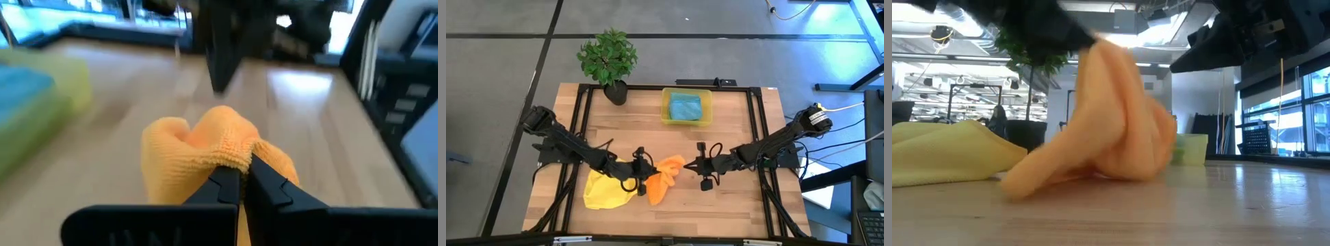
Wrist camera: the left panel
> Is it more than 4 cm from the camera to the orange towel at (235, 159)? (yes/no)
yes
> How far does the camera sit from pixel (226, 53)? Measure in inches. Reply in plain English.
Pixel (226, 53) has a depth from the camera of 7.7 in.
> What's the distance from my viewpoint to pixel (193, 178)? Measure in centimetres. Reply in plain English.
The z-distance from the camera to pixel (193, 178) is 9.9 cm.
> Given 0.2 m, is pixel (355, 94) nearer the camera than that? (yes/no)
no
